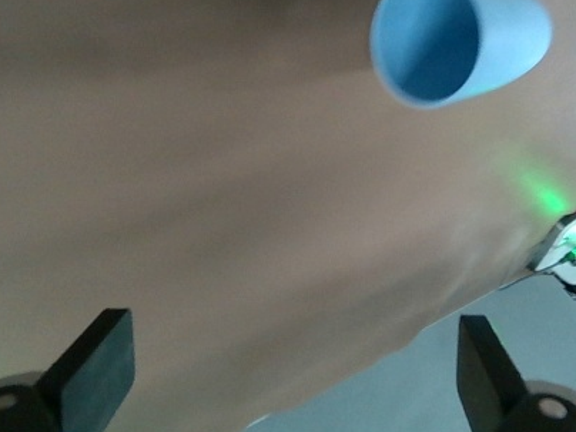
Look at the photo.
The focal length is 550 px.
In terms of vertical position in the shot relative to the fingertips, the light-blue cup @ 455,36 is further up.
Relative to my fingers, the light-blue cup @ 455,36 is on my right.
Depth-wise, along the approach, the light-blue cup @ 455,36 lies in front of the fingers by 19.3 cm.
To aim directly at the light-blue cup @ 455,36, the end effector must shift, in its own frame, up.
